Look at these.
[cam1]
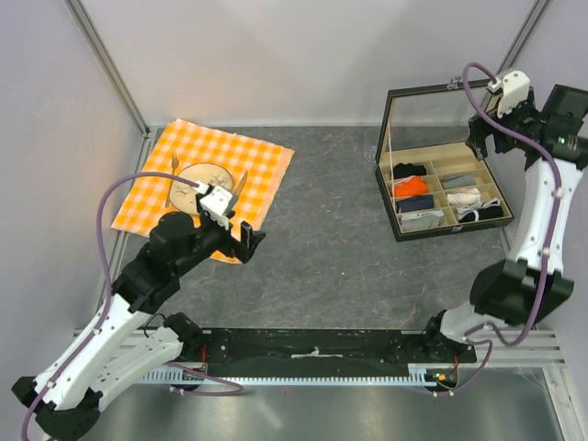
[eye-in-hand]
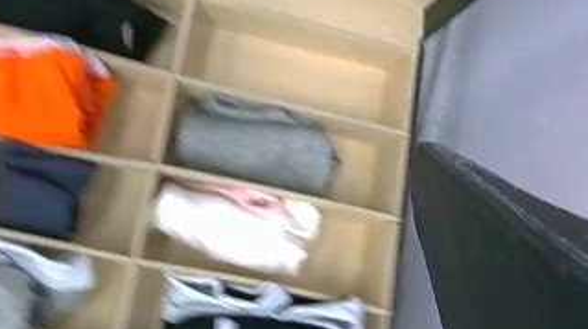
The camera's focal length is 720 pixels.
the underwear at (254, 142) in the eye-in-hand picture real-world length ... 112 mm
